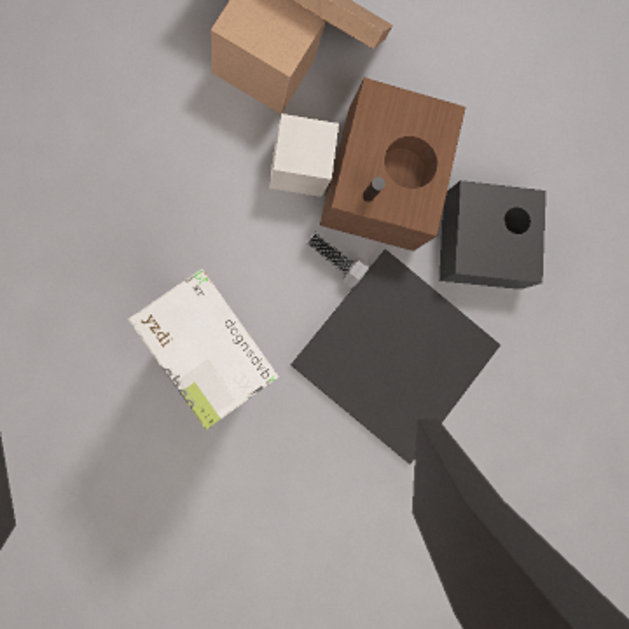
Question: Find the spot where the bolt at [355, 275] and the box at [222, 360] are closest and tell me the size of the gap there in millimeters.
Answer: 82

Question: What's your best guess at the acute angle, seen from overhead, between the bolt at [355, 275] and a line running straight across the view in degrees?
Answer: 37

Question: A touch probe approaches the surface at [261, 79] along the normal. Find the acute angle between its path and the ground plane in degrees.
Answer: 0

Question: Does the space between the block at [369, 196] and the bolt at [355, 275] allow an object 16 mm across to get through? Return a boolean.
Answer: false

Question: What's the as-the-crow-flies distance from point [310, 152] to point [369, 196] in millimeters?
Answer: 52

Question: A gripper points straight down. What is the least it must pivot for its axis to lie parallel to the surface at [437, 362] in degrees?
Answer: 90

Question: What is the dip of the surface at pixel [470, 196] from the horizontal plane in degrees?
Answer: 0

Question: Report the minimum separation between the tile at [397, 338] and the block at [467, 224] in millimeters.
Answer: 9

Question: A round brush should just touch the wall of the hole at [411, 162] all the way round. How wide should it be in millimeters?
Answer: 36

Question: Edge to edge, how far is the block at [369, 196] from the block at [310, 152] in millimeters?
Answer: 4

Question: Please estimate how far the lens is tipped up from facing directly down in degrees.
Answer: 11

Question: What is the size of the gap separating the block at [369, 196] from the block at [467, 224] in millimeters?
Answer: 12

